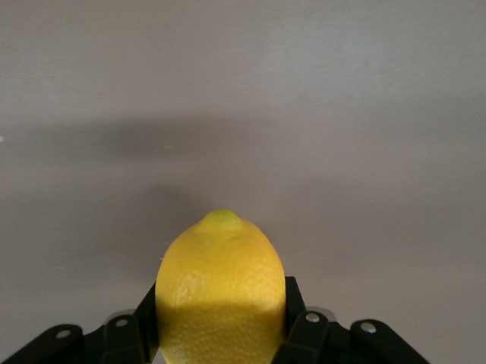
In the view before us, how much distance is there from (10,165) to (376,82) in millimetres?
288

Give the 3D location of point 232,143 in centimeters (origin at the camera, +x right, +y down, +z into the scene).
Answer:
(-0.9, -3.1, 22.7)

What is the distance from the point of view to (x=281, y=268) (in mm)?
137

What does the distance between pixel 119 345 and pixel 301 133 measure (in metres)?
0.180

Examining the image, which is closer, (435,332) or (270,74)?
(270,74)

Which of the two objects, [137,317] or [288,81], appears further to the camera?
[288,81]

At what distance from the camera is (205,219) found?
14.0cm

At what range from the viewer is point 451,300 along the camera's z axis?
26.7cm

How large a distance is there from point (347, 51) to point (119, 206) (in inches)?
8.32

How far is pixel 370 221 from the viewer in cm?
24.6

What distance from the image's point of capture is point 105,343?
0.099 metres

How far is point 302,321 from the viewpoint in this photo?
0.364ft

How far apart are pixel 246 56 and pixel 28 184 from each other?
0.652ft

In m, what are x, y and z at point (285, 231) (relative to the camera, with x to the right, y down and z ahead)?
(0.034, 0.040, 0.247)

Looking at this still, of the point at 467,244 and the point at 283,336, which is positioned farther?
the point at 467,244

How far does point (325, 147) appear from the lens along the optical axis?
22.8 cm

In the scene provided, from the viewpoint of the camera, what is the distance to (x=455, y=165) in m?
0.233
